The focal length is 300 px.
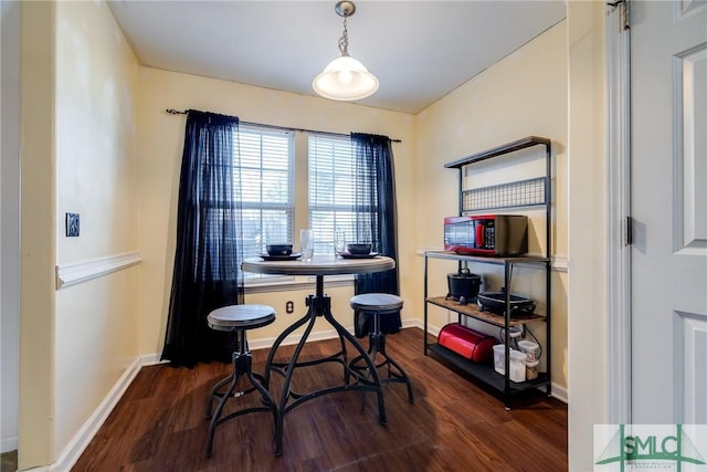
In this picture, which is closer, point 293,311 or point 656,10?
point 656,10

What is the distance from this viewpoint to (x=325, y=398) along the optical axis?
2.00 metres

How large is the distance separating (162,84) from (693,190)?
135 inches

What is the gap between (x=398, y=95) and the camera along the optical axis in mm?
3104

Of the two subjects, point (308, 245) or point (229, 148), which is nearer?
point (308, 245)

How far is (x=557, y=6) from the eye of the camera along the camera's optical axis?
1.88 meters

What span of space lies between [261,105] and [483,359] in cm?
302

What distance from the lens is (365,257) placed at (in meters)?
1.87

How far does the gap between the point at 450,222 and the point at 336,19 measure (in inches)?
67.8

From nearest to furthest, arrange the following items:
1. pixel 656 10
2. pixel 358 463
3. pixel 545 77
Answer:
pixel 656 10, pixel 358 463, pixel 545 77

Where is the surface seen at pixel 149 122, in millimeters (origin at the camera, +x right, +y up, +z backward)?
(-1769, 988, -2580)

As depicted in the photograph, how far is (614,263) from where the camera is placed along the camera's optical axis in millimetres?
1090

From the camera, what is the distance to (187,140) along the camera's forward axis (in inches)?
102

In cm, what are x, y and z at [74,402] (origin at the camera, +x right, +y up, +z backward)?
(-138, -83, -147)

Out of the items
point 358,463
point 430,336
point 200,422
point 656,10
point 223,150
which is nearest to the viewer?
point 656,10

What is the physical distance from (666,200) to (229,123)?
116 inches

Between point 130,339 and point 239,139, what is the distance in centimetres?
192

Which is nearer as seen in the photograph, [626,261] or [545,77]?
[626,261]

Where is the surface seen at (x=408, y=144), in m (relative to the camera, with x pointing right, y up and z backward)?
(0.66, 1.10, -3.57)

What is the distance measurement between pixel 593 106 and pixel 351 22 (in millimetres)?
1605

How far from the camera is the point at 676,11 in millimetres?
968

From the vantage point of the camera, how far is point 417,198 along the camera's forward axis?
11.7 feet

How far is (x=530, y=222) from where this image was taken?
7.30 ft
